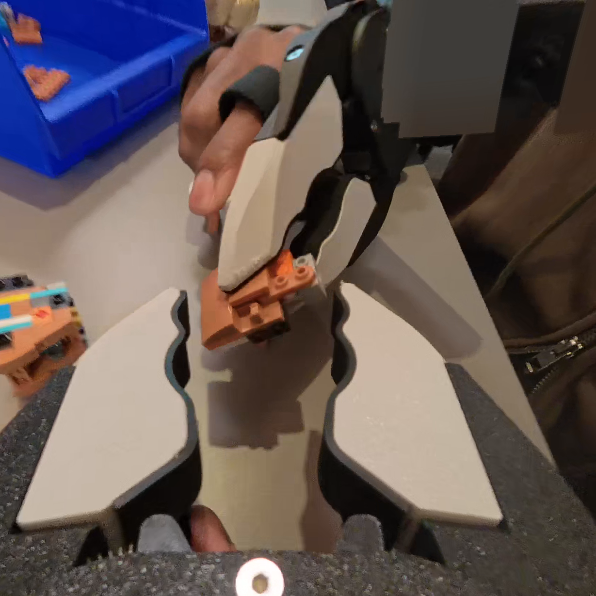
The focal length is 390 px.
From the lens, the sub-assembly @ (241, 316) is about 14 centimetres away.
The front-to-back separation from pixel (417, 336) back to pixel (233, 242) is 4 centimetres.
The vector from the sub-assembly @ (241, 316) to pixel (258, 360) has a length of 8 centimetres.
Along the camera's viewing axis, pixel (258, 360) is 22 centimetres out.
In this image, the depth of pixel (352, 130) is roughly 19 centimetres.
The depth at pixel (365, 276) is 28 centimetres.
Weighing pixel (59, 314) against pixel (499, 318) for camera distance, the nearer is pixel (59, 314).
distance from pixel (233, 242) to pixel (59, 314) is roughly 9 centimetres
